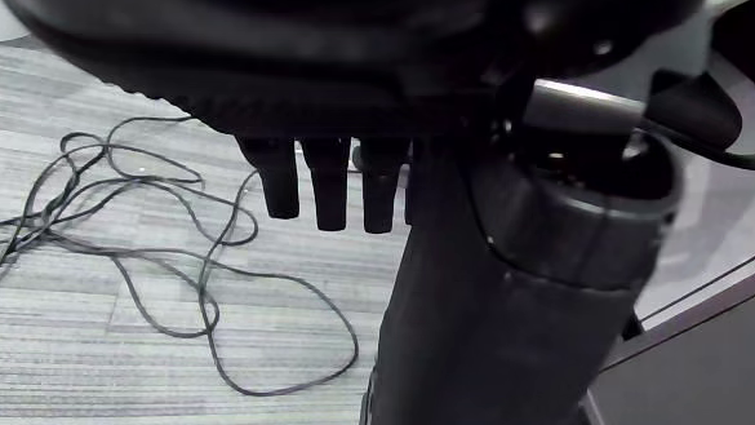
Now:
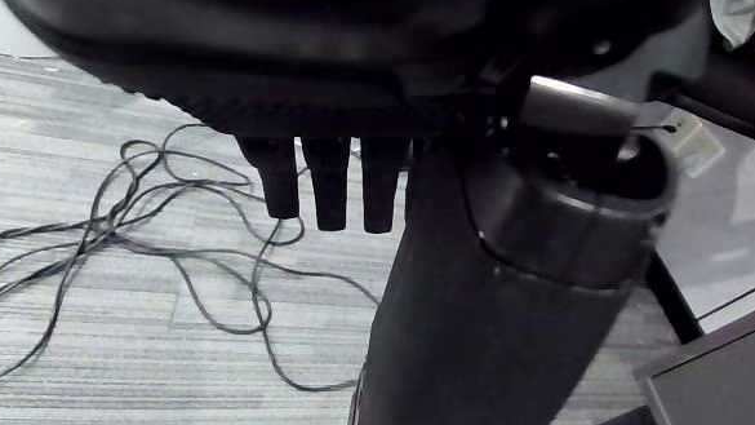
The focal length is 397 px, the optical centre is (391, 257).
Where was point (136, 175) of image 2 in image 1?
[76, 169]
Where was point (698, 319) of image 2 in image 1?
[642, 320]
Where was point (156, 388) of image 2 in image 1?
[89, 395]
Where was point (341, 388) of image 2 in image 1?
[289, 392]
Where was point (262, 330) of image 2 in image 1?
[208, 333]
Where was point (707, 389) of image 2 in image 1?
[636, 389]
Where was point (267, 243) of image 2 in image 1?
[217, 243]
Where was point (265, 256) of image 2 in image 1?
[214, 256]
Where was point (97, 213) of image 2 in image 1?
[31, 209]
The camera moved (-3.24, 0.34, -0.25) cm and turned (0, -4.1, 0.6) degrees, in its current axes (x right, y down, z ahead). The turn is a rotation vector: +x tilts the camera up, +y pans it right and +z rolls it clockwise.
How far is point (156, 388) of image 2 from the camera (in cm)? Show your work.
In image 1: (89, 395)
Lens distortion: small
Corrected for the turn = (89, 395) rotated by (0, 4.1, -0.6) degrees = (133, 391)
Shift in x = 133 − 156 = -23 px
Pixels from centre = 133 − 391 = -258 px
Depth = (focal length × move right − pixels from centre × move ahead) / shift = (397 × (-3.24) − (-258) × (-0.25)) / (-23) = (-1286.28 − 64.5) / (-23) = -1350.78 / (-23) = 58.7 cm
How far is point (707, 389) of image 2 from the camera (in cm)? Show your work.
In image 1: (636, 389)
Lens distortion: small
Corrected for the turn = (636, 389) rotated by (0, 4.1, -0.6) degrees = (679, 393)
Shift in x = 679 − 707 = -28 px
Pixels from centre = 679 − 391 = 288 px
Depth = (focal length × move right − pixels from centre × move ahead) / shift = (397 × (-3.24) − 288 × (-0.25)) / (-28) = (-1286.28 − (-72)) / (-28) = -1214.28 / (-28) = 43.4 cm
